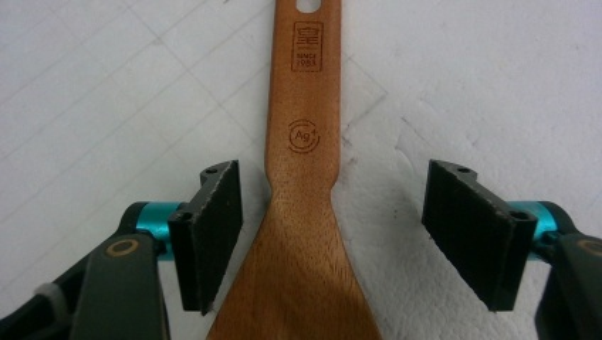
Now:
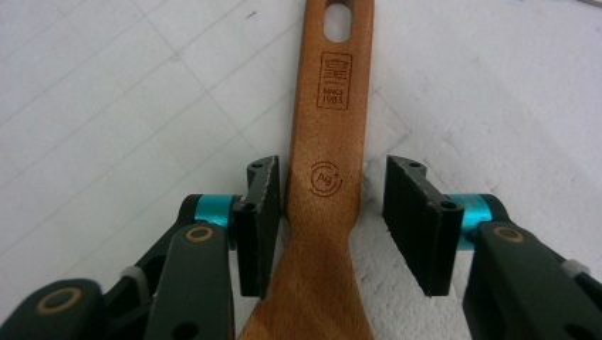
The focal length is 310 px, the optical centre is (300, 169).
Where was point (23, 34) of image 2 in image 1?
[15, 30]
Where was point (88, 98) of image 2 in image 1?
[75, 82]
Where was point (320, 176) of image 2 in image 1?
[298, 134]
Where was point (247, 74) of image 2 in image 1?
[226, 51]
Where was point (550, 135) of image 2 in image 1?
[524, 88]
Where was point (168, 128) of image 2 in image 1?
[151, 105]
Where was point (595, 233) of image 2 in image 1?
[583, 179]
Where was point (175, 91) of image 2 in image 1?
[157, 71]
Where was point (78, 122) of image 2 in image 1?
[65, 105]
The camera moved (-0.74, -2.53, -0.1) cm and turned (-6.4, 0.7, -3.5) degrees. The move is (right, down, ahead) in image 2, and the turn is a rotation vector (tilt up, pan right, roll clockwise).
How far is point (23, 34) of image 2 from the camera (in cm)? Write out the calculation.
Same point in image 1: (15, 30)
Lens distortion: small
With the camera's turn undone = (15, 30) rotated by (6.4, -0.7, 3.5) degrees = (0, -35)
Shift in y = -35 - 34 = -69 px
Pixels from centre = -35 - 169 = -204 px
Depth = (focal length * move down - pixels from centre * move ahead) / shift = (310 * (-2.53) - (-204) * (-0.1)) / (-69) = (-784.3 - 20.4) / (-69) = -804.7 / (-69) = 11.7 cm
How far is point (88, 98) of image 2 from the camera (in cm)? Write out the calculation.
Same point in image 1: (75, 82)
Lens distortion: small
With the camera's turn undone = (75, 82) rotated by (6.4, -0.7, 3.5) degrees = (67, 28)
Shift in y = 28 - 98 = -70 px
Pixels from centre = 28 - 169 = -141 px
Depth = (focal length * move down - pixels from centre * move ahead) / shift = (310 * (-2.53) - (-141) * (-0.1)) / (-70) = (-784.3 - 14.1) / (-70) = -798.4 / (-70) = 11.4 cm
